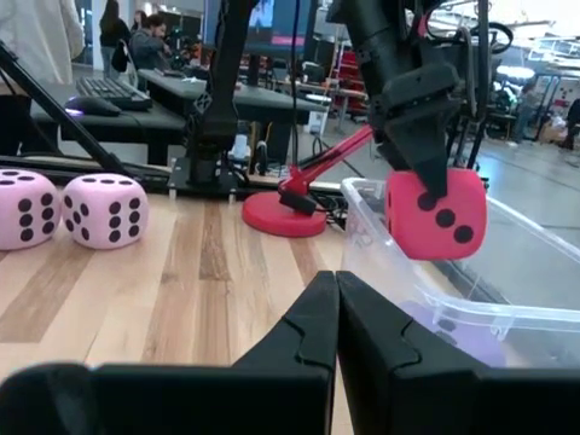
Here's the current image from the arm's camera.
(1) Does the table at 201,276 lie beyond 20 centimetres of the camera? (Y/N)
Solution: Y
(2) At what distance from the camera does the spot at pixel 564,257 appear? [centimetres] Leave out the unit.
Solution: 33.3
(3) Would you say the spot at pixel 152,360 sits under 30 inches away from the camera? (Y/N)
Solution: Y
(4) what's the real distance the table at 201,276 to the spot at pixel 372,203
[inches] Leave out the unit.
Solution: 9.0
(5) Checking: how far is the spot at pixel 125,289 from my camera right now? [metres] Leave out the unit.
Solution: 0.441
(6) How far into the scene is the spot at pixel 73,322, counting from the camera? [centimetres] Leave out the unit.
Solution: 38.1
